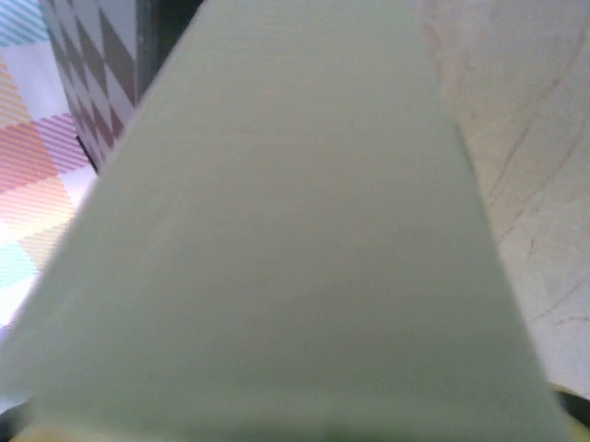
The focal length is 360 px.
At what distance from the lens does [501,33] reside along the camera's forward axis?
0.293 ft

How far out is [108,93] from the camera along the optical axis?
0.811 ft

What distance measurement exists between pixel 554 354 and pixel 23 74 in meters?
0.53

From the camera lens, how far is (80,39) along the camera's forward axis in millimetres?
242

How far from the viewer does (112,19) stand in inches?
7.09

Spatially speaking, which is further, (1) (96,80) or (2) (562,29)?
(1) (96,80)

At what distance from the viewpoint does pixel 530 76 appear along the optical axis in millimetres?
89

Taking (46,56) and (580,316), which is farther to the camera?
(46,56)

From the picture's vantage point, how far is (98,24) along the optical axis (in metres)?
0.20

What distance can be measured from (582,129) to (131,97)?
0.693 feet

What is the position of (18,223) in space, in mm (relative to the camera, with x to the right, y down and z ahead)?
(-390, 1, 514)

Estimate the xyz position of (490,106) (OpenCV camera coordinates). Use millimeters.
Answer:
(55, -32, 99)

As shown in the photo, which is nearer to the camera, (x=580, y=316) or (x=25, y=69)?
(x=580, y=316)

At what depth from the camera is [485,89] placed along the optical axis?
0.10 meters

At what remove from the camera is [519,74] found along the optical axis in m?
0.09

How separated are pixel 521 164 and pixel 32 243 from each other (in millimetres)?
645

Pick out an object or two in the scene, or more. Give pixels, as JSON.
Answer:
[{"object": "block", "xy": [277, 230]}]
